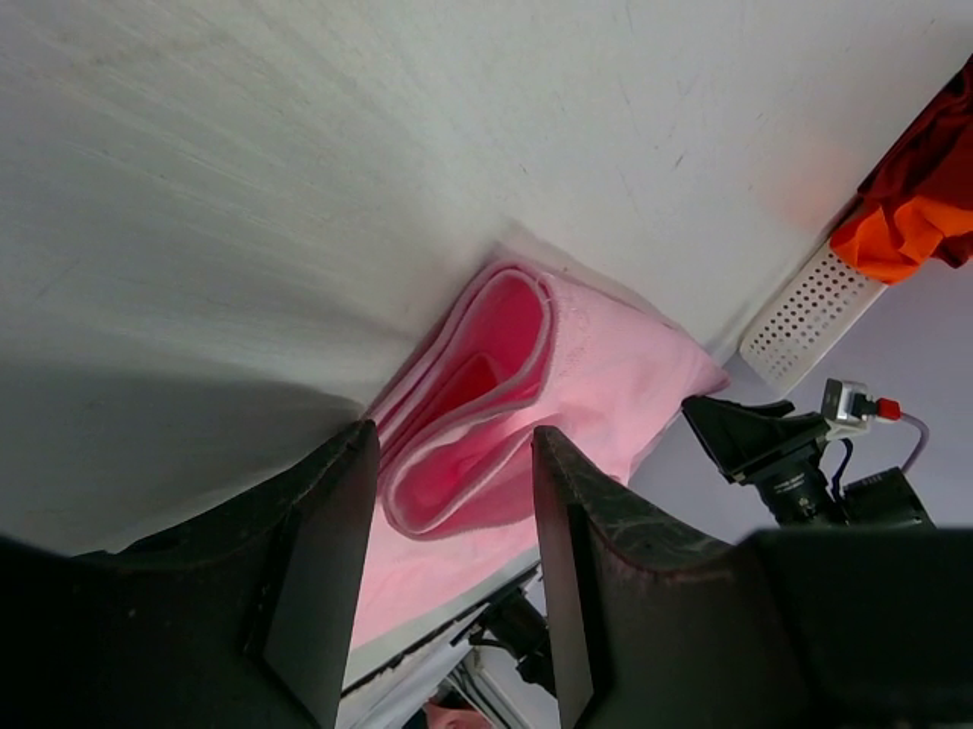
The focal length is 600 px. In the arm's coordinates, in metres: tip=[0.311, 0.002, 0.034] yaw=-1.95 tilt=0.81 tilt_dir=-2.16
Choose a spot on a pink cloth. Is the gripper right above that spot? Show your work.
Pink cloth: pixel (532, 350)
Going straight down, the gripper lands at: (441, 426)
Offset right in the image ≈ 0.022 m
Offset up in the image ≈ 0.020 m
Image right, in the arm's axes = (cos(yaw), sin(yaw)) = (cos(-1.95), sin(-1.95)) = (-0.370, -0.929)
Image up, in the arm's axes = (-sin(yaw), cos(yaw)) = (0.929, -0.370)
Move = offset right · image right + offset up · image up = 0.022 · (-0.370, -0.929) + 0.020 · (0.929, -0.370) = (0.010, -0.028) m
Target = tip + move = (0.311, 0.002) + (0.010, -0.028) = (0.321, -0.026) m
Distance to move = √(0.010² + (-0.028)²) = 0.030 m
Lined up (within 0.02 m)? 0.030 ≥ 0.02, so no
